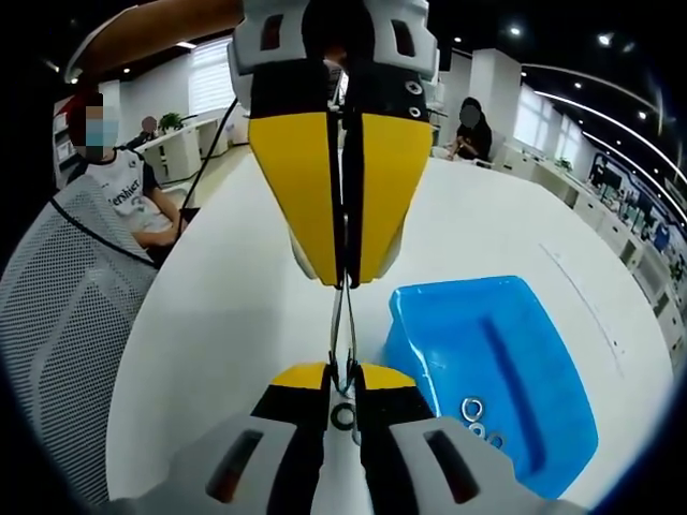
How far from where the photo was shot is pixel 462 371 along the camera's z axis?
0.14 meters

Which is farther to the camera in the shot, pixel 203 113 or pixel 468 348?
pixel 203 113

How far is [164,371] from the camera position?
0.12m

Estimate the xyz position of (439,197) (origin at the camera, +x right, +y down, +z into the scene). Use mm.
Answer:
(169, -117, 376)

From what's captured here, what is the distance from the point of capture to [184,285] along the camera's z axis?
0.19 metres

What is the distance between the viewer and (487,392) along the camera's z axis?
124mm

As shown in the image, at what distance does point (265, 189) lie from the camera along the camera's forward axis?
14.09 inches

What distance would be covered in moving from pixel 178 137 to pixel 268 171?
3552 mm

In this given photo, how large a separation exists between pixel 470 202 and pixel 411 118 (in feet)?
1.32

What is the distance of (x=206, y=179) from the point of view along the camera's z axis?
246.1 cm

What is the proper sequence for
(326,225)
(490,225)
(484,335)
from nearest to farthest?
(326,225) → (484,335) → (490,225)

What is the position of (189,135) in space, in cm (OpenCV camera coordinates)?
(-223.9, -181.3, 228.8)

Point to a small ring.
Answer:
(344, 416)

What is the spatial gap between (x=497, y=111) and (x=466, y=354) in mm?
4643

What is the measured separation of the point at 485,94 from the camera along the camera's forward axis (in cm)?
257.8

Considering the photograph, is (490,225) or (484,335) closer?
(484,335)

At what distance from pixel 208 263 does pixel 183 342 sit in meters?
0.10

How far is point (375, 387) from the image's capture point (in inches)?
3.12
